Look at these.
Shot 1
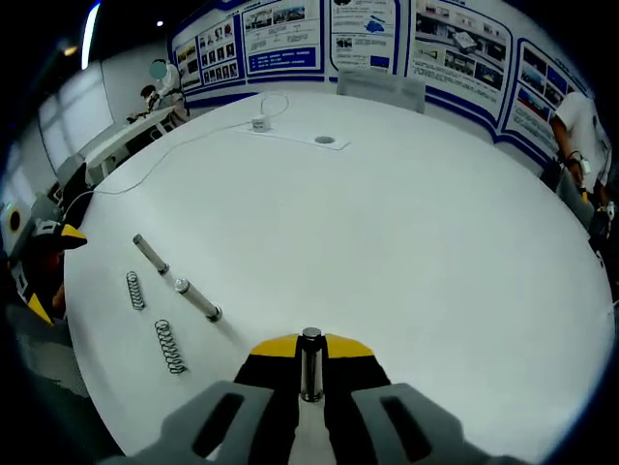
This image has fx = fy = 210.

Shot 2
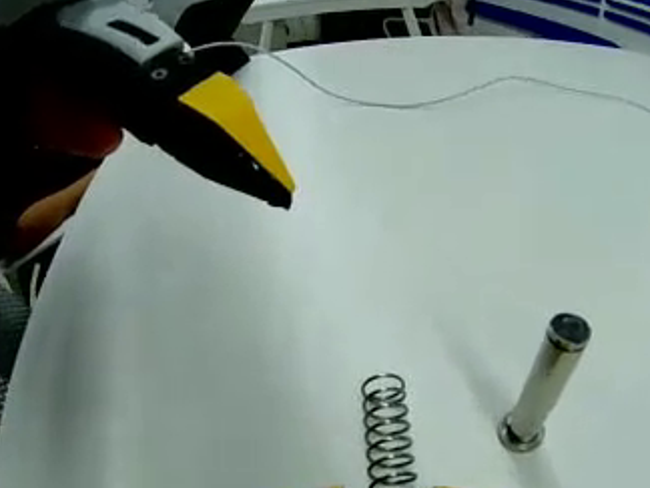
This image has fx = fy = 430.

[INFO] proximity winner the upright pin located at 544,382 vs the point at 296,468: The upright pin located at 544,382
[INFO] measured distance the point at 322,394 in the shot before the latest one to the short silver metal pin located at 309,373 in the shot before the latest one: 0.03 m
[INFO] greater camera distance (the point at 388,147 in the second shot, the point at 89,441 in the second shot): The point at 388,147 in the second shot
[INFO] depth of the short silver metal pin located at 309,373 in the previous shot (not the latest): 0.11 m
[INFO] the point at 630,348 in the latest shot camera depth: 0.14 m
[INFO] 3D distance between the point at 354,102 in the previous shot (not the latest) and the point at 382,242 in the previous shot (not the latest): 0.72 m
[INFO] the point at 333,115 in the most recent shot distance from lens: 0.37 m
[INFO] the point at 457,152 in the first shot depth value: 0.40 m
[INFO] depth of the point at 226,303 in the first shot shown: 0.17 m
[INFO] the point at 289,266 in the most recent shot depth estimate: 0.21 m
